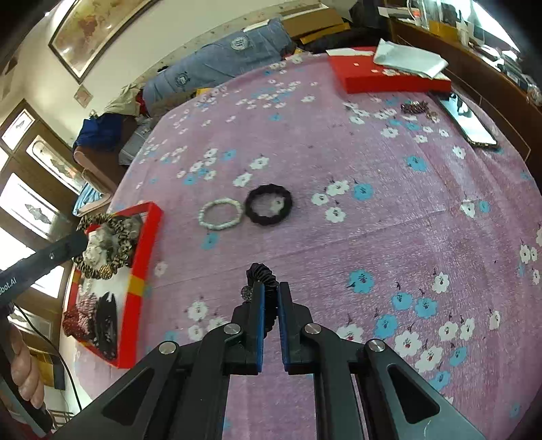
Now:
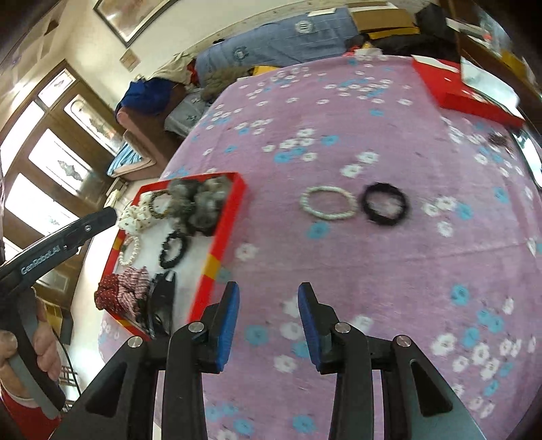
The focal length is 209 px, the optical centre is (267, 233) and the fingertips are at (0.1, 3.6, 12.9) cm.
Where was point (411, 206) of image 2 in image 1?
[296, 200]
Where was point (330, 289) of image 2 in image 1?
[218, 292]
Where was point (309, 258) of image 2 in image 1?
[203, 267]
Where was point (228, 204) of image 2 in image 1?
[145, 231]
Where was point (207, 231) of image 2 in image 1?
[128, 256]
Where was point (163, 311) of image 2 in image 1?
[111, 329]
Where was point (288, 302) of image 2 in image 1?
[190, 308]
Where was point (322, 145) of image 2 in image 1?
[222, 161]
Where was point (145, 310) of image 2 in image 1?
[93, 328]
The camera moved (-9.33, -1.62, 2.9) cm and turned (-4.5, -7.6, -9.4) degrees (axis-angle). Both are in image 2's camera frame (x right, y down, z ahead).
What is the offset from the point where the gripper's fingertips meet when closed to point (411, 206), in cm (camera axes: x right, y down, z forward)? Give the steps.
Same point in image 1: (296, 200)
Lens distortion: too large to triangulate
Depth ≈ 19.4 cm
Right of the camera ≈ 16.4 cm
Down from the camera ≈ -3.1 cm
From the fingertips = (right, down, depth) - fingertips = (16.4, -3.1, 19.4) - (0.1, 3.6, 12.9) = (16.3, -6.7, 6.5) cm
If I closed now, would that point be between the fingertips? no
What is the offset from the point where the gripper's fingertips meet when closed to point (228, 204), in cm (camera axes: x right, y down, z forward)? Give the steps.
Same point in image 1: (145, 231)
Lens distortion: too large to triangulate
Depth ≈ 26.5 cm
Right of the camera = (x - centre x) * depth / focal length = (228 - 267) * 26.5 / 209 = -4.9 cm
Down from the camera = (y - centre y) * depth / focal length = (204 - 233) * 26.5 / 209 = -3.7 cm
From the fingertips = (right, down, depth) - fingertips = (-4.9, -3.7, 26.5) - (0.1, 3.6, 12.9) = (-5.0, -7.3, 13.6) cm
If I closed now, would that point be between the fingertips? no
